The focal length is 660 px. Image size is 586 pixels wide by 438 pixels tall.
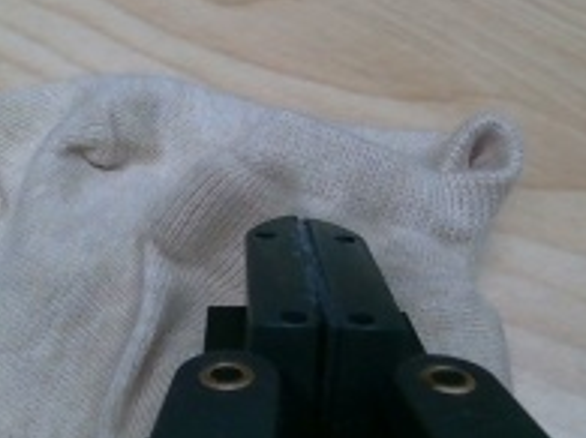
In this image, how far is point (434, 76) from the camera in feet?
0.497

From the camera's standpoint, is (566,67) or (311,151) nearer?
(311,151)

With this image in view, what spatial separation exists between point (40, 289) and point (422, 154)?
7.2 centimetres

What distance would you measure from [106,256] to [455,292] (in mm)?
53

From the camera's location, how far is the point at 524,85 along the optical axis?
0.153 metres

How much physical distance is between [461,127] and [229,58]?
0.172 ft

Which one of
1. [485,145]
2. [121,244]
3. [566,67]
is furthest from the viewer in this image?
[566,67]

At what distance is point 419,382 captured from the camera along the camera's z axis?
0.229 feet

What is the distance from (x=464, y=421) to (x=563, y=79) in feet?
0.376

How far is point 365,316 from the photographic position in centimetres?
7.7

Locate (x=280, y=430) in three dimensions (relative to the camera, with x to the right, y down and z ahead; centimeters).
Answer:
(-0.1, 2.2, 6.7)

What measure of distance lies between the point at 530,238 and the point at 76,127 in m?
0.088

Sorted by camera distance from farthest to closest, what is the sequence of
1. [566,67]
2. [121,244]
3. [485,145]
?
[566,67], [485,145], [121,244]

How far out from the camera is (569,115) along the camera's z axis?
0.492 feet

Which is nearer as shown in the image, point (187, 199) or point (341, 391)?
point (341, 391)

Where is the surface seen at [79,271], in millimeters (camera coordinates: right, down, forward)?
(-32, 8, 95)

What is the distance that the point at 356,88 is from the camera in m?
0.147

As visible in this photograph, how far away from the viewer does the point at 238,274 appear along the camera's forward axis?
0.102 meters

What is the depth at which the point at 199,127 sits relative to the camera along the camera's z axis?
11.9 cm

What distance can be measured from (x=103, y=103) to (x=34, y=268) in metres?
0.036

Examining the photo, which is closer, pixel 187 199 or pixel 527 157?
pixel 187 199

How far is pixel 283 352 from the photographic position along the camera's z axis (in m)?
0.075

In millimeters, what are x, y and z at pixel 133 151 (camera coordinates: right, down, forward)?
(-28, -12, 113)
